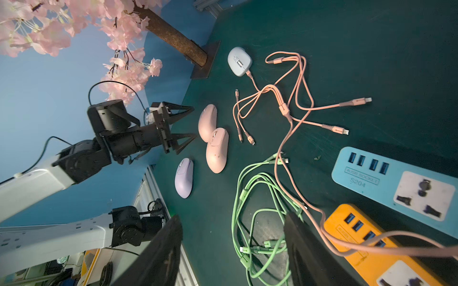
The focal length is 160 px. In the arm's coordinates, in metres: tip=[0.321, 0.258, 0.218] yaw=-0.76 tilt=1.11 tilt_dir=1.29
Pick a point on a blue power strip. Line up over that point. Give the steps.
Blue power strip: pixel (414, 190)
Where the gripper would land: (321, 222)
Error right in the picture ≈ 0.096 m
Error up in the picture ≈ 0.030 m
Picture right, in the arm's axes = (cos(yaw), sin(yaw)) = (cos(-0.76), sin(-0.76)) = (0.725, -0.689)
Picture up, in the arm's axes = (-sin(yaw), cos(yaw)) = (0.689, 0.725)
Move = error right × picture right + error up × picture up = 0.096 × (0.725, -0.689) + 0.030 × (0.689, 0.725) = (0.090, -0.044) m
Target = tip + move = (0.321, 0.258) + (0.090, -0.044) = (0.411, 0.214) m
Length of the move = √(0.090² + (-0.044)²) = 0.100 m
Lined up before the move (within 0.02 m)? 0.100 ≥ 0.02, so no
